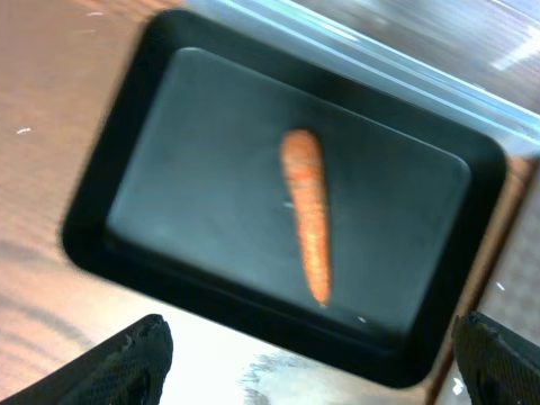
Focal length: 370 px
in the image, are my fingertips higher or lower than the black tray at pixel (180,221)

lower

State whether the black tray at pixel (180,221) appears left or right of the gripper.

left

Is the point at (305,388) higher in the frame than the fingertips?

no

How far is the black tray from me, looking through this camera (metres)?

roughly 0.278 metres

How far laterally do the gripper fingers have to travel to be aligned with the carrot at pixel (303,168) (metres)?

0.004 metres left

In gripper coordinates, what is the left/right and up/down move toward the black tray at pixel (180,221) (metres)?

0.098 metres left / 0.062 metres down

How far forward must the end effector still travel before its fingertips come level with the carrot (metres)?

roughly 0.170 metres

